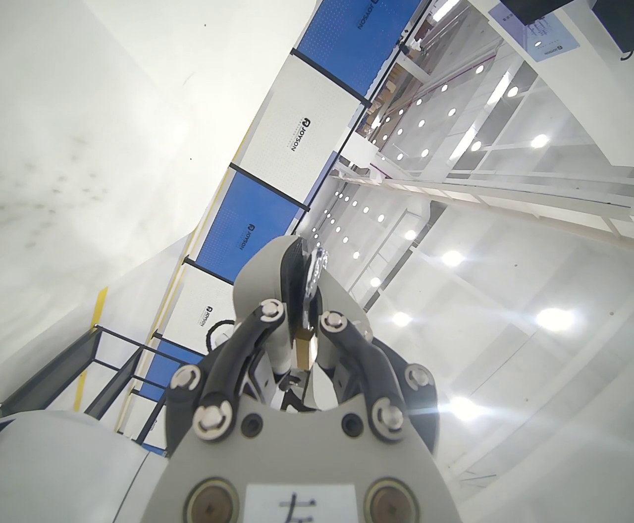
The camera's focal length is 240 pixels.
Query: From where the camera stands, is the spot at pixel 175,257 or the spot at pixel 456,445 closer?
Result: spot at pixel 175,257
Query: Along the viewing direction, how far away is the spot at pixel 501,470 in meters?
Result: 5.35
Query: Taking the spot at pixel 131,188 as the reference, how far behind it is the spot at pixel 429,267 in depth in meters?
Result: 8.86
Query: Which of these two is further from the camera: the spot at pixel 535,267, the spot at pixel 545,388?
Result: spot at pixel 535,267
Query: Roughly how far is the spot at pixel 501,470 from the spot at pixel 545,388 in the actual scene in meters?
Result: 2.34
